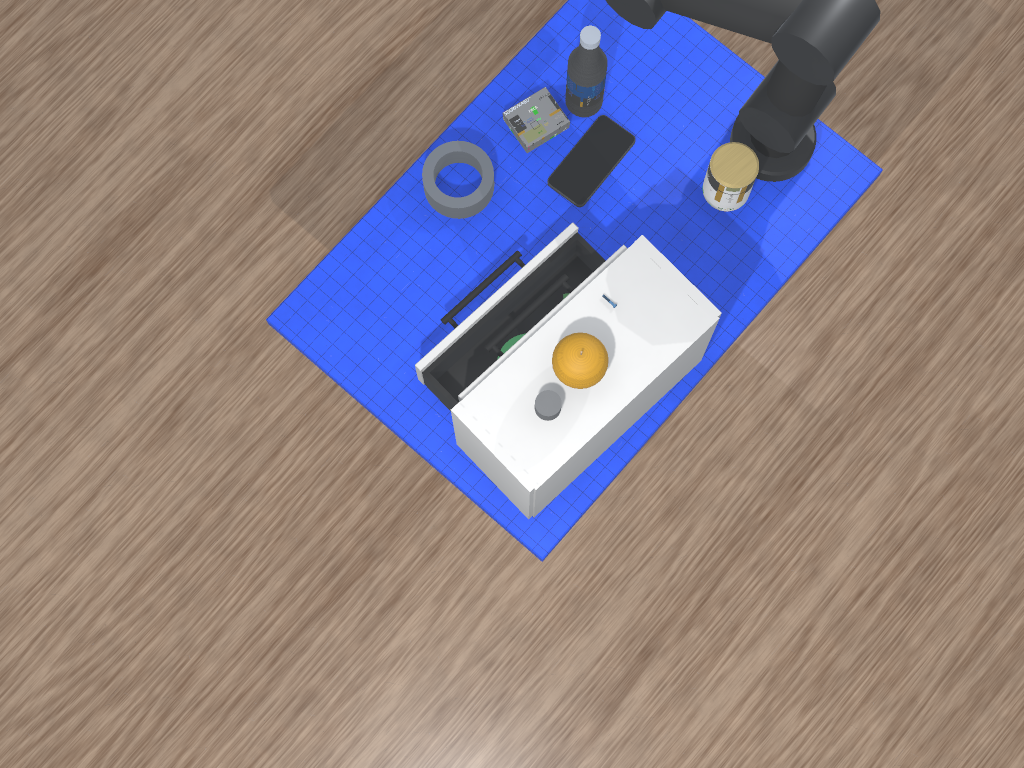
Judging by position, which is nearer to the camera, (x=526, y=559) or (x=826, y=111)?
(x=526, y=559)

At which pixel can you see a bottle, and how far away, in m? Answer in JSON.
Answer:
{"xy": [586, 74], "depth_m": 2.440}

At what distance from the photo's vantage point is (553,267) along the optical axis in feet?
8.10

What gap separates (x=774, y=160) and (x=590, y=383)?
569 millimetres

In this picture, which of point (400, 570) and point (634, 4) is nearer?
point (634, 4)

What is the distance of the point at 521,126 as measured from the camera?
255.4 centimetres

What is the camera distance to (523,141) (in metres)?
2.55

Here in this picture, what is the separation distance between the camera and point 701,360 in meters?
2.49

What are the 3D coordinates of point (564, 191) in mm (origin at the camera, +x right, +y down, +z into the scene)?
(82, -301, 2547)

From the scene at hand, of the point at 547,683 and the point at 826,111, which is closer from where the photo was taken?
the point at 547,683

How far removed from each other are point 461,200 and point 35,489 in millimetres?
1266

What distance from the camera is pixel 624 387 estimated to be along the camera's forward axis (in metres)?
2.24

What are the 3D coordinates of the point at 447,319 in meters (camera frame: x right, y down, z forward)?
(-0.097, -0.097, 2.437)

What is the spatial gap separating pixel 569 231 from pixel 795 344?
1045mm

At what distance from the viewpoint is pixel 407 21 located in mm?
3510

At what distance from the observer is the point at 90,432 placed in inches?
129.74

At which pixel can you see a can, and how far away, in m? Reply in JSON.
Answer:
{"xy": [730, 176], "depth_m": 2.444}

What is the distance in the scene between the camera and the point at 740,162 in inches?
96.43

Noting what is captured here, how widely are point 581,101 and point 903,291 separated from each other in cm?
111.8
